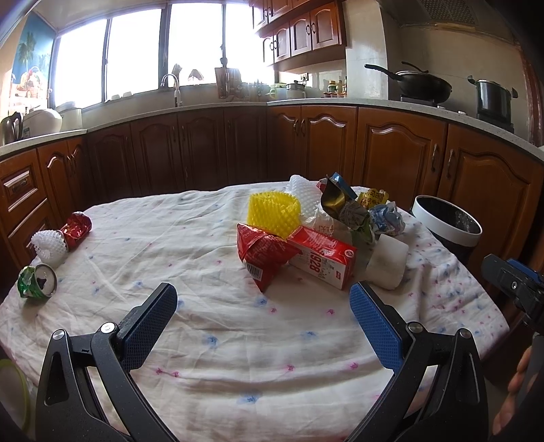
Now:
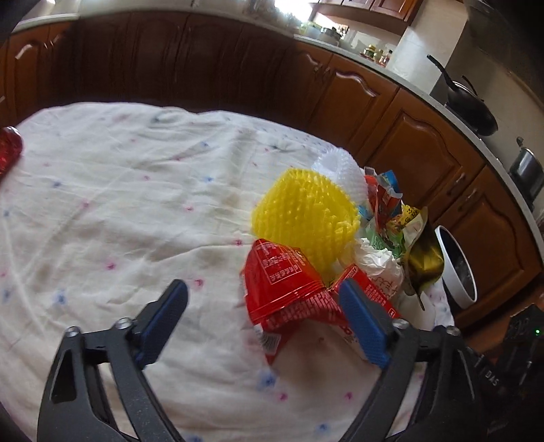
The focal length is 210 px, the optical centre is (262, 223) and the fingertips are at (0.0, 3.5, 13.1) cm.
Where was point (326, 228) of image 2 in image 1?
[277, 213]
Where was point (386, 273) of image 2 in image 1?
[319, 221]
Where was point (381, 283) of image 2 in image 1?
[322, 229]
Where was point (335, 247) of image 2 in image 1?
[288, 222]
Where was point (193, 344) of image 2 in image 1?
[216, 286]
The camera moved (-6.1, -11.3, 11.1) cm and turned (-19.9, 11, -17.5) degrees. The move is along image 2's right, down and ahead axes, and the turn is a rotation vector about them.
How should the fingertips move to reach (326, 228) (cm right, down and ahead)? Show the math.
Match in image 1: (277, 213)
Lens distortion: small
Corrected for the turn = (277, 213) rotated by (19.9, -11, 17.5) degrees = (251, 135)
Disparity in y = 135 - 228 = -93 px
Pixels from centre = 135 - 223 = -88 px
Depth = (focal length * move down - pixels from centre * move ahead) / disparity = (210 * (-11.3) - (-88) * 11.1) / (-93) = (-2373 - (-976.8)) / (-93) = -1396.2 / (-93) = 15.0 cm
Right of the camera: about 4.7 cm
Down from the camera: about 0.3 cm
Offset = (right, down, depth) - fingertips = (4.7, 0.3, 15.0) - (0.0, 3.5, 13.1) = (4.7, -3.2, 1.9) cm
Between the fingers? no
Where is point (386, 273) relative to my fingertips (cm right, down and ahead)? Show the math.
Match in image 1: (319, 221)
Lens distortion: significant, but it mostly cancels in the depth
Corrected for the turn = (319, 221) rotated by (19.9, -11, 17.5) degrees = (289, 159)
Disparity in y = 159 - 273 = -114 px
Pixels from centre = 159 - 223 = -64 px
Depth = (focal length * move down - pixels from centre * move ahead) / disparity = (210 * (-11.3) - (-64) * 11.1) / (-114) = (-2373 - (-710.4)) / (-114) = -1662.6 / (-114) = 14.6 cm
Right of the camera: about 10.1 cm
Down from the camera: about 4.1 cm
Offset = (right, down, depth) - fingertips = (10.1, 4.1, 14.6) - (0.0, 3.5, 13.1) = (10.1, 0.6, 1.5) cm
Between the fingers? no
